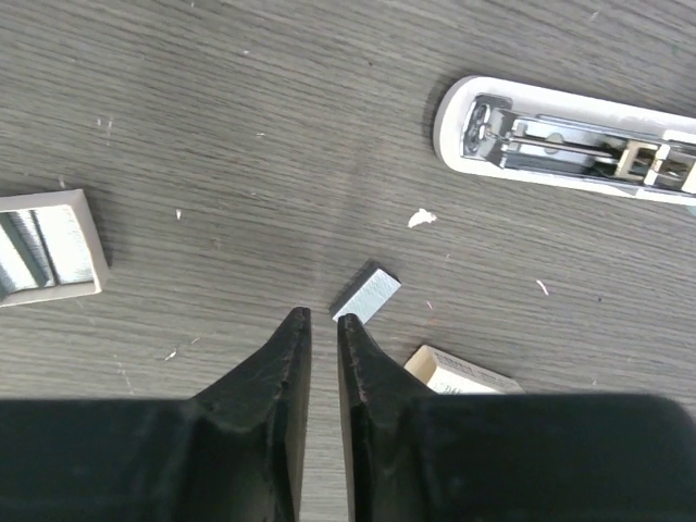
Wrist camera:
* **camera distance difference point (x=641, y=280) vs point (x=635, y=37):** 5 cm
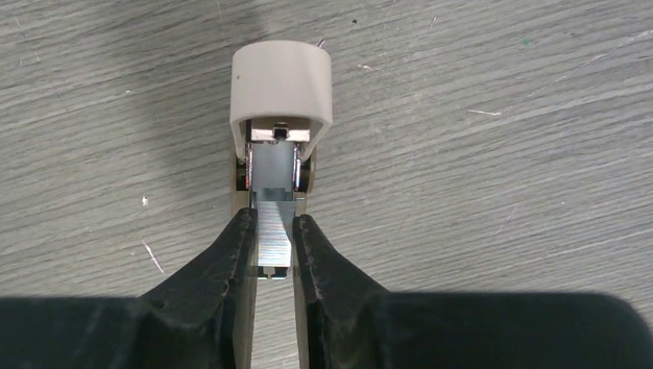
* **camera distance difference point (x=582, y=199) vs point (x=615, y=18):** 3 cm
